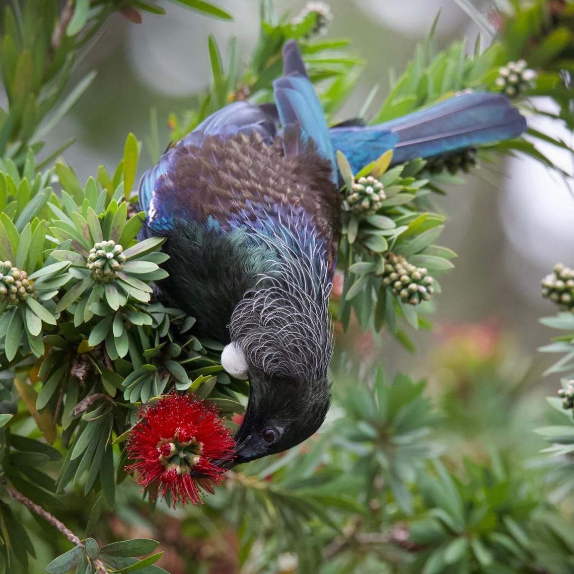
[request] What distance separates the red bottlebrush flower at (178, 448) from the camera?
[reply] 45.5 centimeters.
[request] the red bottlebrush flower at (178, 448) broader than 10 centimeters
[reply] No.
